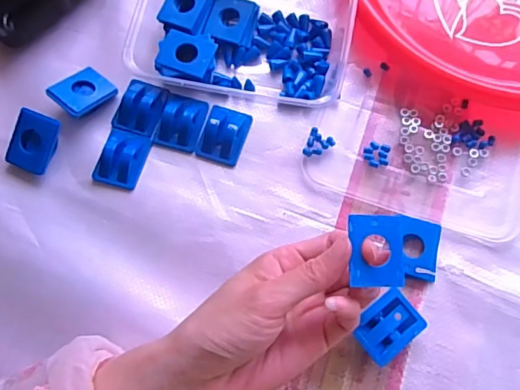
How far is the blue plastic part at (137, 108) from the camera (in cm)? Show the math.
Edge pixels: (148, 83), (131, 132)
Actual size ≈ 4.1 cm
Size in the image = √((148 - 131)² + (132 - 83)²) = 52 px
Focal length ≈ 500 px
Depth = focal length · actual size / size in the image = 500 · 4.1 / 52 = 39.4 cm
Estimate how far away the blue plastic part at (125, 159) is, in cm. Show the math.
Edge pixels: (132, 132), (112, 186)
Actual size ≈ 4.4 cm
Size in the image = √((132 - 112)² + (186 - 132)²) = 58 px
Depth = focal length · actual size / size in the image = 500 · 4.4 / 58 = 37.9 cm
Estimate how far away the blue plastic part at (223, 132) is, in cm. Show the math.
Edge pixels: (233, 110), (213, 161)
Actual size ≈ 4.3 cm
Size in the image = √((233 - 213)² + (161 - 110)²) = 55 px
Depth = focal length · actual size / size in the image = 500 · 4.3 / 55 = 39.1 cm
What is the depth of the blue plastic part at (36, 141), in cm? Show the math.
Edge pixels: (43, 114), (23, 170)
Actual size ≈ 4.5 cm
Size in the image = √((43 - 23)² + (170 - 114)²) = 59 px
Depth = focal length · actual size / size in the image = 500 · 4.5 / 59 = 38.1 cm
